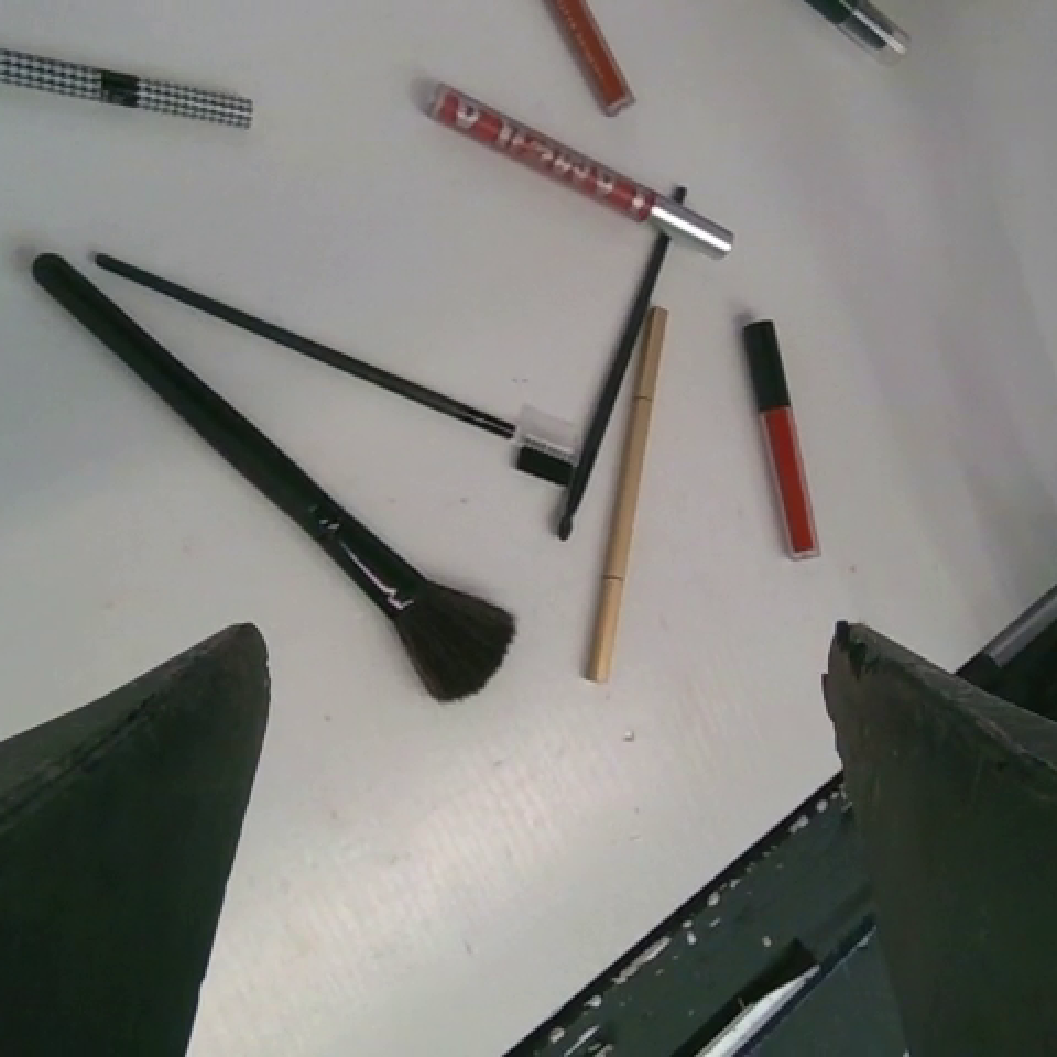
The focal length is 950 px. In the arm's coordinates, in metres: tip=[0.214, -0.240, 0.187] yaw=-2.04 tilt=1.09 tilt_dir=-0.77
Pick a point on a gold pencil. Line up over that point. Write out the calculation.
Gold pencil: at (657, 313)
Going straight down, the gripper lands at: (279, 654)
Offset right in the picture ~ 0.145 m
Offset up in the picture ~ 0.138 m
Picture right, in the arm's axes = (cos(yaw), sin(yaw)) = (cos(-2.04), sin(-2.04)) = (-0.452, -0.892)
Picture up, in the arm's axes = (-sin(yaw), cos(yaw)) = (0.892, -0.452)
Move = offset right * picture right + offset up * picture up = 0.145 * (-0.452, -0.892) + 0.138 * (0.892, -0.452) = (0.058, -0.192) m
New position = tip + move = (0.214, -0.240) + (0.058, -0.192) = (0.272, -0.432) m
Distance to move = sqrt(0.058**2 + (-0.192)**2) = 0.201 m
Already lined up (within 0.02 m)? 0.201 >= 0.02, so no
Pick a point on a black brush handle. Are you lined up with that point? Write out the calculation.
Black brush handle: at (390, 582)
Going straight down, the gripper lands at: (279, 654)
Offset right in the picture ~ 0.034 m
Offset up in the picture ~ 0.024 m
Picture right, in the arm's axes = (cos(yaw), sin(yaw)) = (cos(-2.04), sin(-2.04)) = (-0.452, -0.892)
Picture up, in the arm's axes = (-sin(yaw), cos(yaw)) = (0.892, -0.452)
Move = offset right * picture right + offset up * picture up = 0.034 * (-0.452, -0.892) + 0.024 * (0.892, -0.452) = (0.006, -0.041) m
New position = tip + move = (0.214, -0.240) + (0.006, -0.041) = (0.220, -0.281) m
Distance to move = sqrt(0.006**2 + (-0.041)**2) = 0.041 m
Lined up (within 0.02 m)? 0.041 >= 0.02, so no
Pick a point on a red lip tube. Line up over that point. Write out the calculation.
Red lip tube: at (760, 335)
Going straight down, the gripper lands at: (279, 654)
Offset right in the picture ~ 0.197 m
Offset up in the picture ~ 0.136 m
Picture right, in the arm's axes = (cos(yaw), sin(yaw)) = (cos(-2.04), sin(-2.04)) = (-0.452, -0.892)
Picture up, in the arm's axes = (-sin(yaw), cos(yaw)) = (0.892, -0.452)
Move = offset right * picture right + offset up * picture up = 0.197 * (-0.452, -0.892) + 0.136 * (0.892, -0.452) = (0.032, -0.237) m
New position = tip + move = (0.214, -0.240) + (0.032, -0.237) = (0.246, -0.477) m
Distance to move = sqrt(0.032**2 + (-0.237)**2) = 0.239 m
Already lined up (within 0.02 m)? 0.239 >= 0.02, so no
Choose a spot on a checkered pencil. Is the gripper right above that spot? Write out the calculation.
Checkered pencil: at (80, 78)
Going straight down, the gripper lands at: (279, 654)
Offset right in the picture ~ -0.068 m
Offset up in the picture ~ 0.176 m
Picture right, in the arm's axes = (cos(yaw), sin(yaw)) = (cos(-2.04), sin(-2.04)) = (-0.452, -0.892)
Picture up, in the arm's axes = (-sin(yaw), cos(yaw)) = (0.892, -0.452)
Move = offset right * picture right + offset up * picture up = -0.068 * (-0.452, -0.892) + 0.176 * (0.892, -0.452) = (0.188, -0.019) m
New position = tip + move = (0.214, -0.240) + (0.188, -0.019) = (0.402, -0.259) m
Distance to move = sqrt(0.188**2 + (-0.019)**2) = 0.189 m
Lined up (within 0.02 m)? 0.189 >= 0.02, so no
